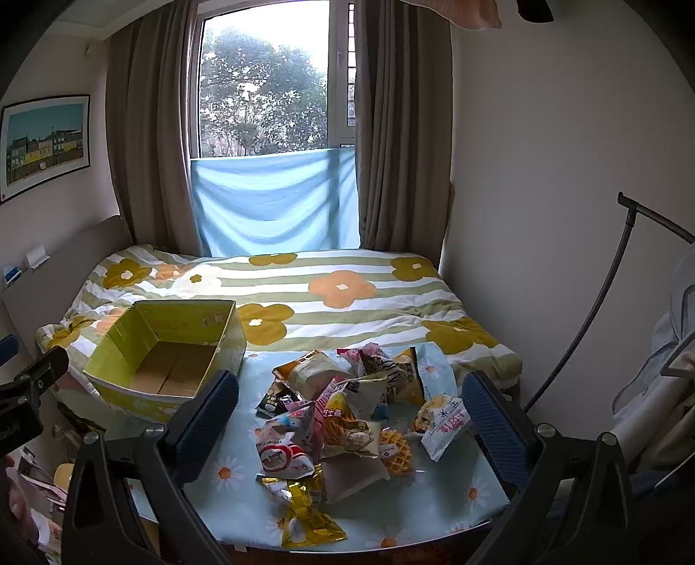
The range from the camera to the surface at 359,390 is 13.5 inches.
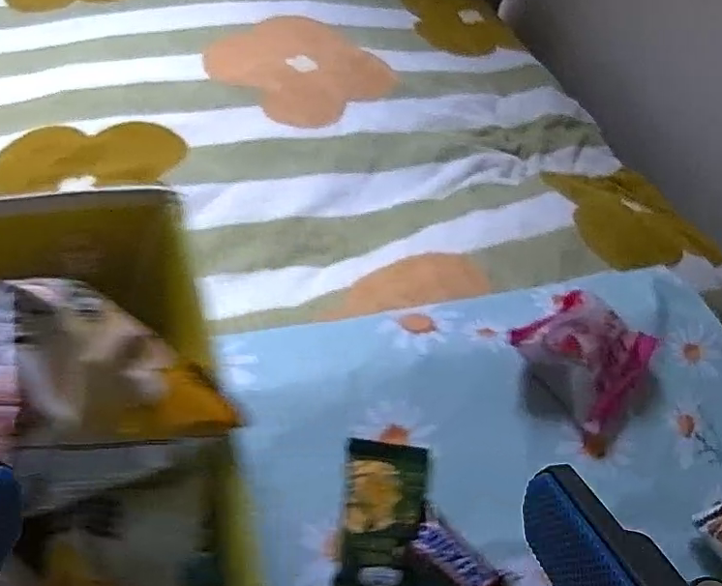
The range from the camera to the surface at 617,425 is 15.6 inches.
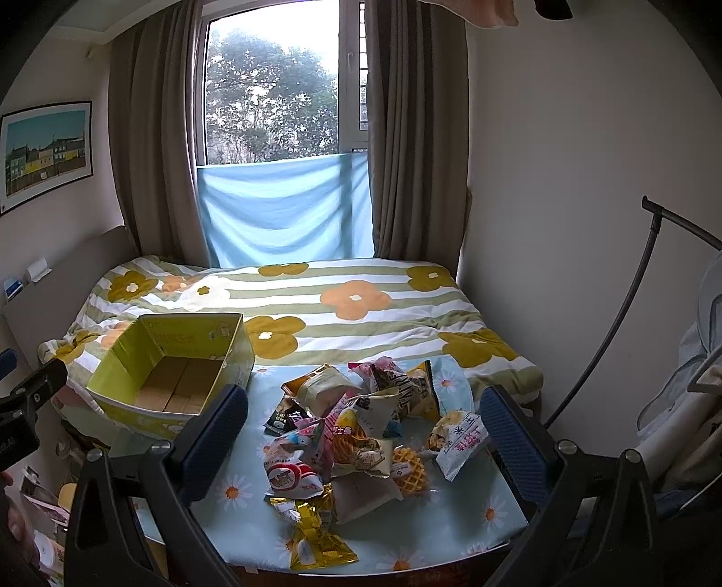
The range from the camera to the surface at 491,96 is 34.7 inches.
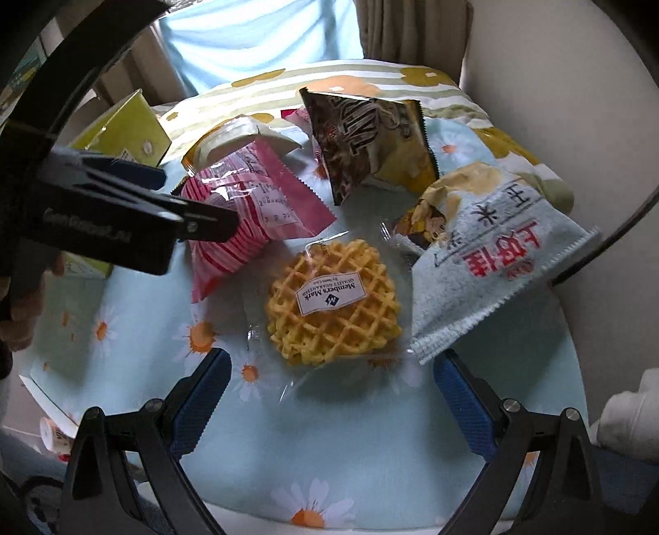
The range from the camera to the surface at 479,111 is 21.9 inches.
